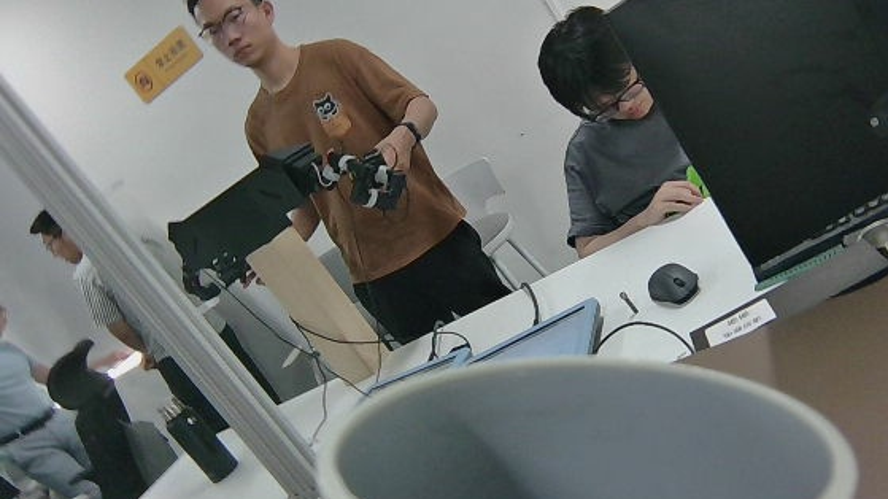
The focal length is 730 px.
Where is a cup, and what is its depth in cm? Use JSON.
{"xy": [537, 477], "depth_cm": 16.2}
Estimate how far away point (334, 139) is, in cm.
202.5
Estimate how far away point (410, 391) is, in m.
0.145
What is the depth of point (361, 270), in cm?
208.2
